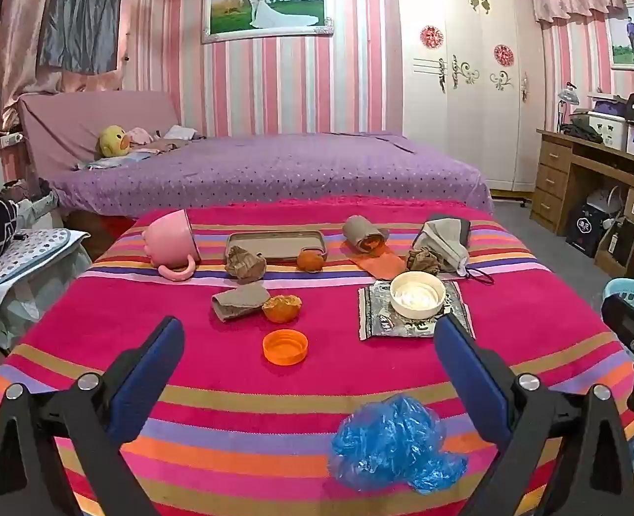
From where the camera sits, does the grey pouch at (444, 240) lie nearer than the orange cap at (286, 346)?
no

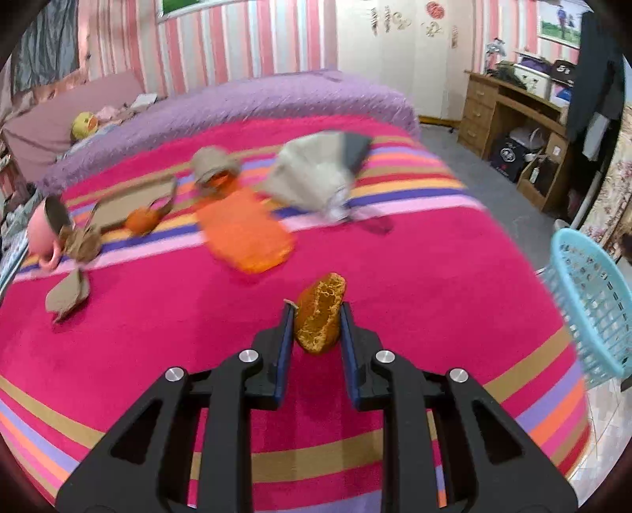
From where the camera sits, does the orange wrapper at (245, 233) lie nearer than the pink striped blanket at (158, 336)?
no

